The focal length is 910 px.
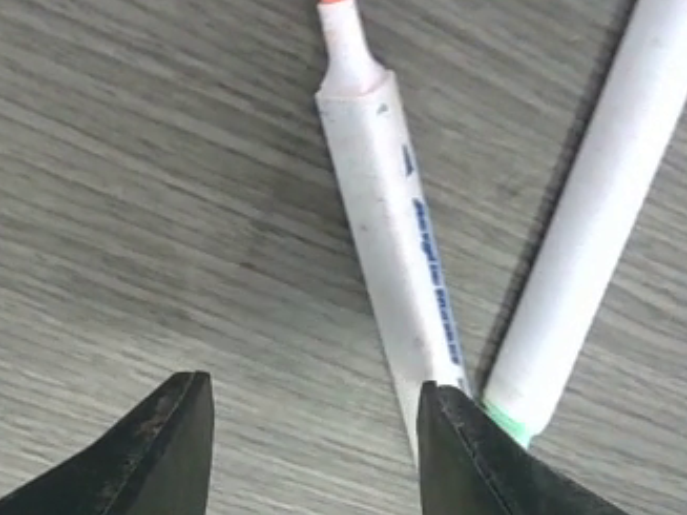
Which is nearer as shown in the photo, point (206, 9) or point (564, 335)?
point (206, 9)

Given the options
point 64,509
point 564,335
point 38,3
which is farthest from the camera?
point 564,335

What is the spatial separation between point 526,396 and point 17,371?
90 millimetres

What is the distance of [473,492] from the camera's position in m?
0.09

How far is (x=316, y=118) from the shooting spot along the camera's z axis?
0.484 ft

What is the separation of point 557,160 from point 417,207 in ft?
0.09

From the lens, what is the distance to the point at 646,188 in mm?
151

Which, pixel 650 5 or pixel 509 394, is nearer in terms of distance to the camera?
pixel 650 5

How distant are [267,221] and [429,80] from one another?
3.5cm

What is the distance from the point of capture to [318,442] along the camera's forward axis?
17.3 centimetres

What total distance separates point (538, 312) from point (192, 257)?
0.06 meters

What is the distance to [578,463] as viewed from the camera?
0.18 meters

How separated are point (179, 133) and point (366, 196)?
3.2cm

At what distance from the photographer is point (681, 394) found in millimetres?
180

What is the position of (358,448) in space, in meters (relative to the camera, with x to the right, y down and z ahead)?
(0.003, 0.037, 0.175)

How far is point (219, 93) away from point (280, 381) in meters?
0.05

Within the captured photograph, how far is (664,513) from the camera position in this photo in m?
0.19

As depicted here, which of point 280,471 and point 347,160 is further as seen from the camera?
point 280,471

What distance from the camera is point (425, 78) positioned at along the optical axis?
0.483 ft

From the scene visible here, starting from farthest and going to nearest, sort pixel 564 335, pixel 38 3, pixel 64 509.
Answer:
pixel 564 335 > pixel 38 3 > pixel 64 509

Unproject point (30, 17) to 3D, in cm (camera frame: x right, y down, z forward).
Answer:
(-4.7, -3.6, 13.5)

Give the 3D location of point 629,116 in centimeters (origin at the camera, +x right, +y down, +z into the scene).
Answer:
(4.5, -2.2, 14.6)

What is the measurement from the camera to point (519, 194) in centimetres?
15.8
